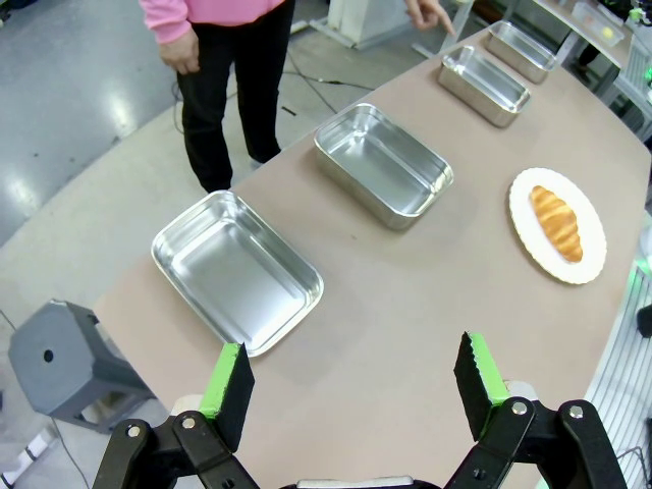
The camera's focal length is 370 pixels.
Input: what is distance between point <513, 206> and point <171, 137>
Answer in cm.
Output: 160.0 centimetres
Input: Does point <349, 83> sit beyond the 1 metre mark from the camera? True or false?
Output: True
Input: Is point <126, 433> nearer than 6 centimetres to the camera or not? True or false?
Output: False
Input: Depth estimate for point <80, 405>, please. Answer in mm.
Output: 788 millimetres
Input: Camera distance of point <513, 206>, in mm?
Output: 540 millimetres
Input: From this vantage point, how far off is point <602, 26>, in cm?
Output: 114.7 centimetres
